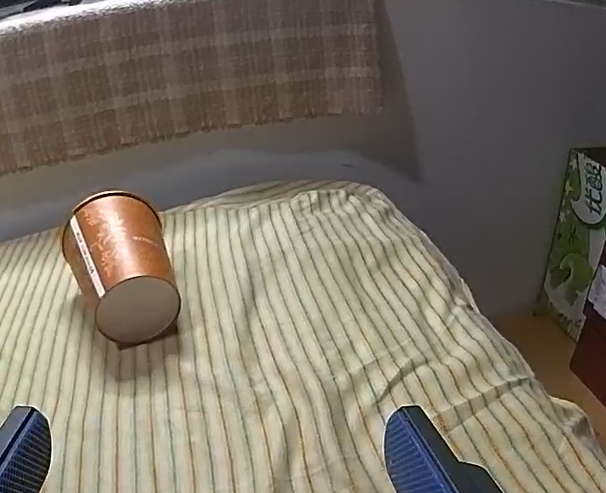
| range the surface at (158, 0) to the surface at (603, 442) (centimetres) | 64 |
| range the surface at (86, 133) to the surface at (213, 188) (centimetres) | 13 |
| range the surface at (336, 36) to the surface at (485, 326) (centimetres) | 28 |
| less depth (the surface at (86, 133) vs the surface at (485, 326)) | surface at (485, 326) |
